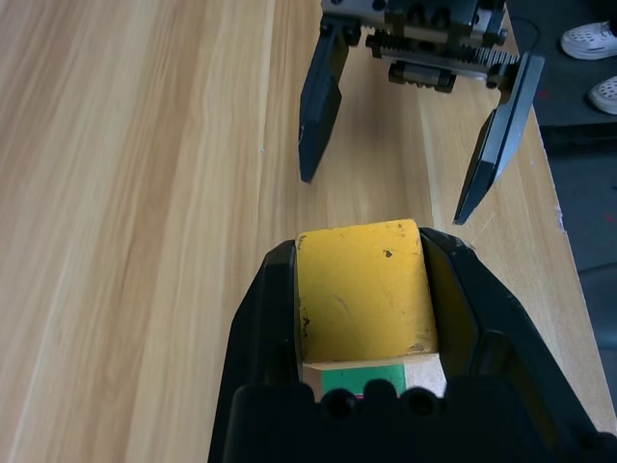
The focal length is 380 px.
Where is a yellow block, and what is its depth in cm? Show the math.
Pixel: (365, 289)
Endpoints: (354, 226), (371, 360)
Span in pixels = √((371 - 354)² + (360 - 226)²) = 135 px
True span ≈ 3.8 cm
Depth = focal length × true span / span in pixels = 380 × 3.8 / 135 = 10.7 cm
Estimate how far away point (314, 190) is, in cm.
31.2
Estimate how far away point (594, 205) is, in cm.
103.7
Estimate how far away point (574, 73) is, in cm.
118.1
